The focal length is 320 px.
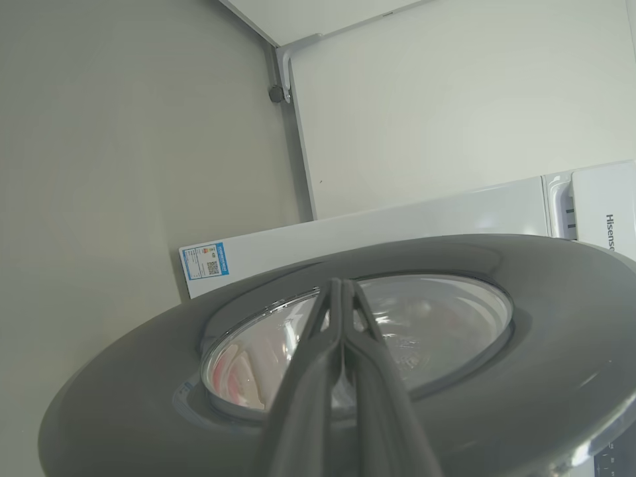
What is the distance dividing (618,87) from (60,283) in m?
1.29

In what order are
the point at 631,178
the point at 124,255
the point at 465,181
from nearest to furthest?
the point at 631,178 < the point at 124,255 < the point at 465,181

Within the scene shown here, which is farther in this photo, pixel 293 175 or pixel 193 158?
pixel 293 175

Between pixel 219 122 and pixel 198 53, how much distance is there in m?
0.18

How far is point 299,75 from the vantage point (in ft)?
3.55

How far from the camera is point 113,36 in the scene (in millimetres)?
648

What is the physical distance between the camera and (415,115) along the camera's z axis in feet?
3.21

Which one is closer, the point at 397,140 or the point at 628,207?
the point at 628,207

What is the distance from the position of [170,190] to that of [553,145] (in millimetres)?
991

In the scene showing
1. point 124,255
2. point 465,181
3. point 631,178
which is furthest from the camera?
point 465,181

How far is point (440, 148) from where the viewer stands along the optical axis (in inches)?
37.90

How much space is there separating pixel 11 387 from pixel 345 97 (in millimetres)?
1024

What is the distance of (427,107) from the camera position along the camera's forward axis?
962 millimetres

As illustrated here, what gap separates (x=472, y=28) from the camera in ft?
2.93

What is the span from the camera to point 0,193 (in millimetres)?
430

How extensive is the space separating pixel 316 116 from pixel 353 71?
0.590 feet

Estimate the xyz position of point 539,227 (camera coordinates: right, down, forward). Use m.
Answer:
(0.322, -0.016, 0.447)

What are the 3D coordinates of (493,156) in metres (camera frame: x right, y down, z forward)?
(0.508, -0.238, 0.912)

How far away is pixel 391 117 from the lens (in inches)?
39.51

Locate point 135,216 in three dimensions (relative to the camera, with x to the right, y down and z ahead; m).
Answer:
(-0.347, -0.041, 0.633)

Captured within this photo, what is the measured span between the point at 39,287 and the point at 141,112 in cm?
40.4

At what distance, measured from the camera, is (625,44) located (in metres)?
0.76

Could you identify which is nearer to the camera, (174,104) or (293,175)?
(174,104)
